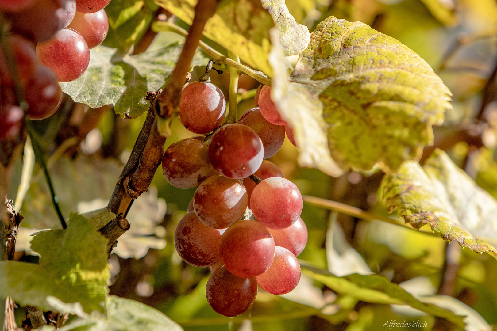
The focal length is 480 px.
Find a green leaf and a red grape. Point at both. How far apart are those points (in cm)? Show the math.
Green leaf: pixel (359, 100), depth ~ 16.2 cm
Red grape: pixel (235, 151), depth ~ 16.1 cm
Gap in the image plane ~ 4.5 cm
Depth gap = 16.2 - 16.1 = 0.1 cm
Total distance = sqrt(gap in the image plane**2 + depth gap**2) = sqrt(4.5**2 + 0.1**2) = 4.5 cm
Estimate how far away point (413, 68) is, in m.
0.17
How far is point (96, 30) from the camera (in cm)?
18.4
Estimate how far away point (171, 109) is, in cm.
14.3
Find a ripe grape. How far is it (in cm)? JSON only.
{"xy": [197, 241], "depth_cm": 18.4}
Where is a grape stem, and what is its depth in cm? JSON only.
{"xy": [213, 52], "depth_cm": 17.8}
